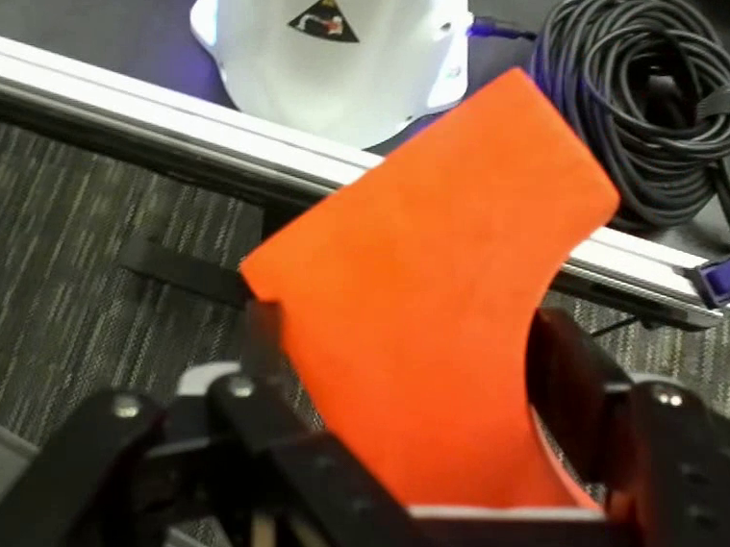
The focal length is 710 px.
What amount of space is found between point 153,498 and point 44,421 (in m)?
1.26

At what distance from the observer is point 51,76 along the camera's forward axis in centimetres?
42.0

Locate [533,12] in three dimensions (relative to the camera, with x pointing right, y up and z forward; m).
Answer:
(0.119, 0.187, 0.520)

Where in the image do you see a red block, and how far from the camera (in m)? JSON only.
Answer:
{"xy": [427, 270], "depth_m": 0.148}

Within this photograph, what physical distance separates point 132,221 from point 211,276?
0.716 ft

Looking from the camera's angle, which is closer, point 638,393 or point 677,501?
point 677,501

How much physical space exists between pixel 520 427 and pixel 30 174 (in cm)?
142.1

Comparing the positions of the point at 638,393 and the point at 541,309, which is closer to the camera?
the point at 638,393

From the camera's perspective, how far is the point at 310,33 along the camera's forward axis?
36.9 centimetres

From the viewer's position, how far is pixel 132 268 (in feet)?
4.24

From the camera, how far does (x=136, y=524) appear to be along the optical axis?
0.11 metres

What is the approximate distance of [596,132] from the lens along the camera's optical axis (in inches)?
17.02

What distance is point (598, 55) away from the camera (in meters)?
0.45

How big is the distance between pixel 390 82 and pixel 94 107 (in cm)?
18.1

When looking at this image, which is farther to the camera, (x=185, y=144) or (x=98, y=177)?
(x=98, y=177)

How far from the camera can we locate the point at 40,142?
138.5cm

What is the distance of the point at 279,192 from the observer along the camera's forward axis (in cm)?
44.3

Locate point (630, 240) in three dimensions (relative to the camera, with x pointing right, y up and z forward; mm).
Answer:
(156, 20, 441)
